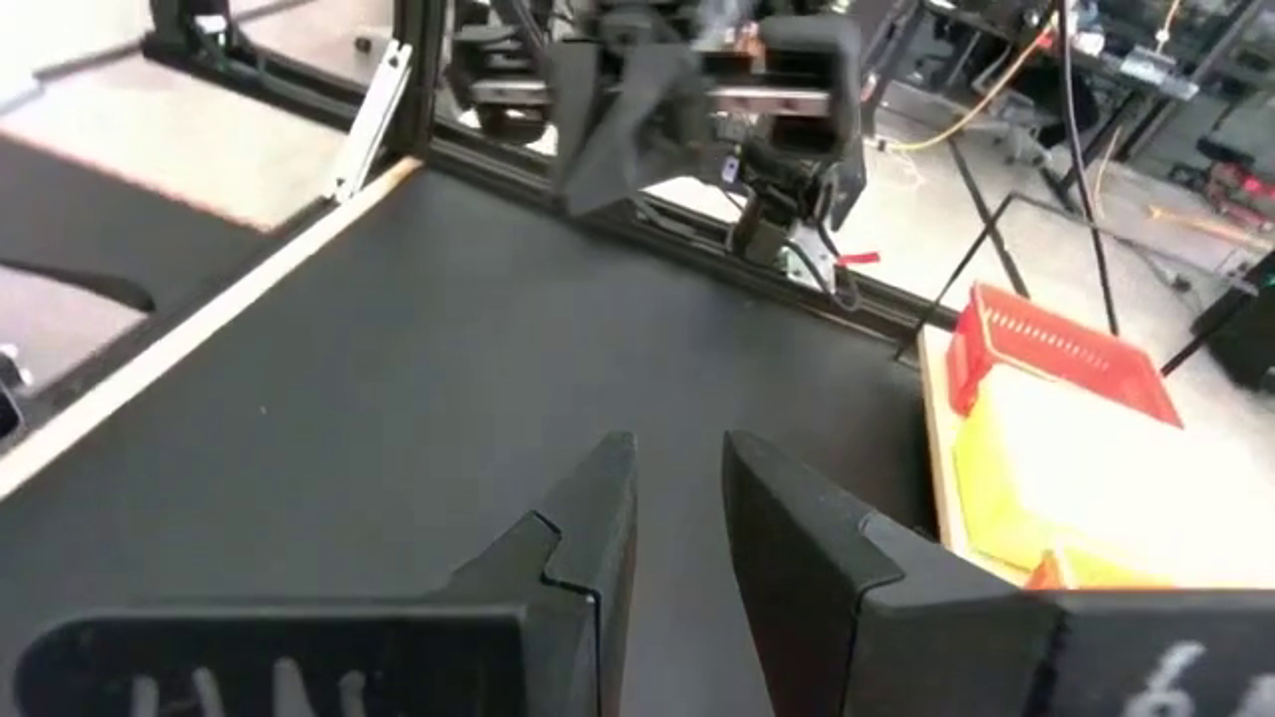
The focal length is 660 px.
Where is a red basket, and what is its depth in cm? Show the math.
Pixel: (1011, 331)
Endpoints: (949, 349), (1148, 358)
Span in the image = √((1148 - 949)² + (358 - 349)²) = 199 px
Real span ≈ 14.4 cm
Distance = focal length × real span / span in the image = 660 × 14.4 / 199 = 47.8 cm
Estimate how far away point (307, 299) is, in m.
0.458
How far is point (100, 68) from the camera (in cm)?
60.7
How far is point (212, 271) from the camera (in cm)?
45.2
